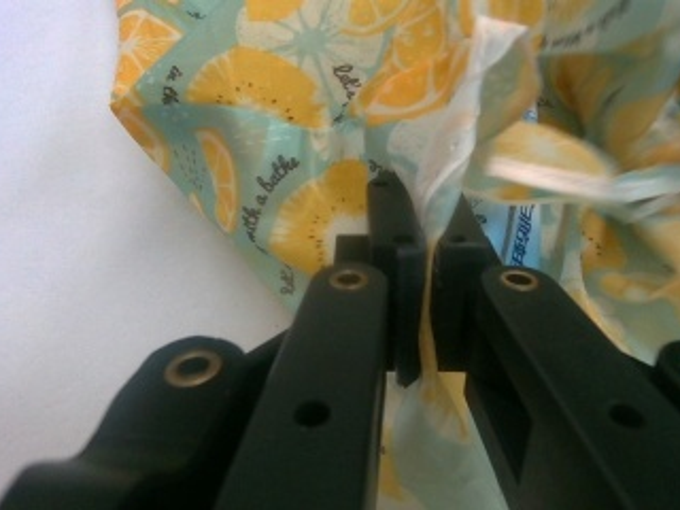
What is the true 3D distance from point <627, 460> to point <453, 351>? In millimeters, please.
45mm
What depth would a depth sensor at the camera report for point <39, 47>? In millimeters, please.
222mm
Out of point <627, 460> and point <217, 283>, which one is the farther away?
point <217, 283>
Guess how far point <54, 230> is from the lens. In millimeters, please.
189mm
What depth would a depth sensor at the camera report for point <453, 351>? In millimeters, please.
88mm
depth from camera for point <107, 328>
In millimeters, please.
176mm
